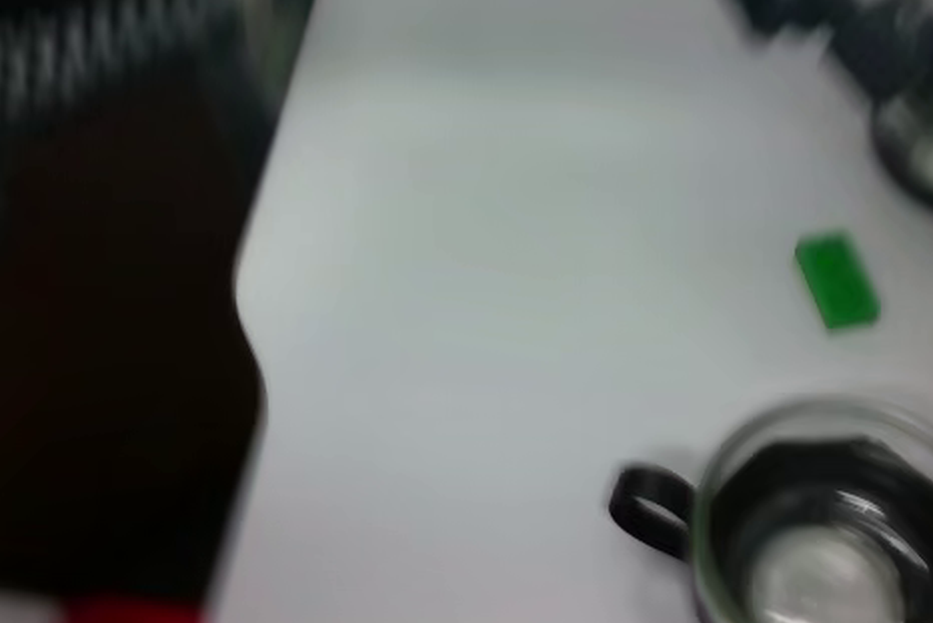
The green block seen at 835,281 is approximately 0.020 meters in width.
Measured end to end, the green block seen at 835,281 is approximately 0.035 meters.
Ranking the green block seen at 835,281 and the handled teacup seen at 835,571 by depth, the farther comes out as the green block.
